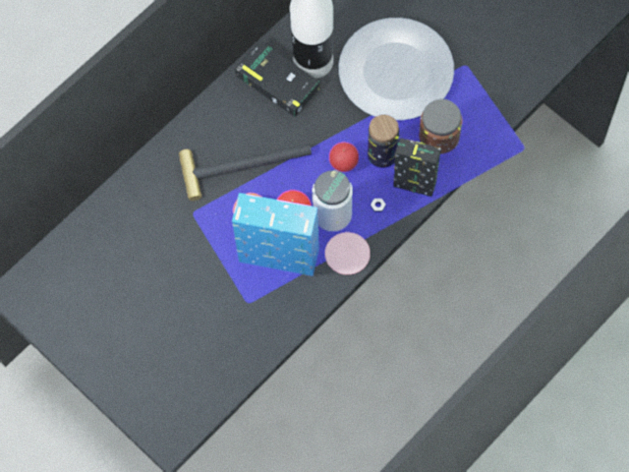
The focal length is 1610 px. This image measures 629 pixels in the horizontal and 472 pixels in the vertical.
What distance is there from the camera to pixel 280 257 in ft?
10.870

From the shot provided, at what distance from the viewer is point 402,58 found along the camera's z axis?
3.564 meters

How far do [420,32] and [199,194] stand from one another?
61.9 cm

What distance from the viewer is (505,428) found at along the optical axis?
13.258 feet

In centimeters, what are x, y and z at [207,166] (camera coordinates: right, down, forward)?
(-22.8, -14.8, 345.1)

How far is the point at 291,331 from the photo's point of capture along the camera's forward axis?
131.22 inches

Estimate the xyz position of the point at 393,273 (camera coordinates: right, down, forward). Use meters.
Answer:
(0.207, 0.099, 4.219)

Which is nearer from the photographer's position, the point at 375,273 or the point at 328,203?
the point at 328,203

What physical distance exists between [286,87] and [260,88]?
56mm

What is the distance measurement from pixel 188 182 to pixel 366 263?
41.8 centimetres

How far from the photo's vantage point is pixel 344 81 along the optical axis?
353.1 cm

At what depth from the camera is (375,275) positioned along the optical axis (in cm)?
421.8

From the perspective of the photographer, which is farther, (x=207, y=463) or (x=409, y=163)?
(x=207, y=463)

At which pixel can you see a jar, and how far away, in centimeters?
(382, 141), 334.4 centimeters

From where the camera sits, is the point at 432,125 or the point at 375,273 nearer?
the point at 432,125

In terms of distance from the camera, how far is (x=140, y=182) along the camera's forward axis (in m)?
3.467

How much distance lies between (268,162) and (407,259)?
875 millimetres

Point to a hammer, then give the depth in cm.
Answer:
(233, 165), 345.0 cm

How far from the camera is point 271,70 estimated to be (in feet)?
11.561
